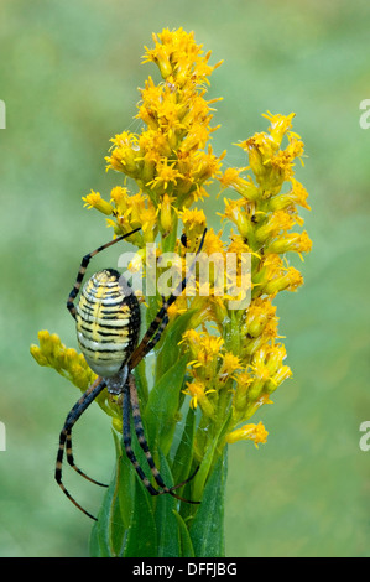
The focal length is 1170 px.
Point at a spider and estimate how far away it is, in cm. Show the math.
Location: (114, 360)
Endpoints: (94, 519), (114, 239)
Span in the image = √((114 - 94)² + (519 - 239)²) = 281 px
True span ≈ 4.3 cm
Depth = focal length × true span / span in the image = 1170 × 4.3 / 281 = 17.9 cm
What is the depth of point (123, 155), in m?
0.180
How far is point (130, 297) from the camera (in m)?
0.180
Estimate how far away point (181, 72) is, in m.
0.178
